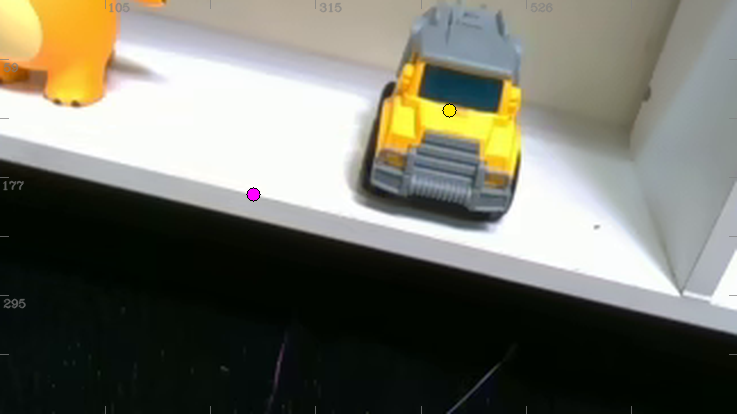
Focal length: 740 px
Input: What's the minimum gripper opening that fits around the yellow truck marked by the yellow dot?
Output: Something like 5.8 cm.
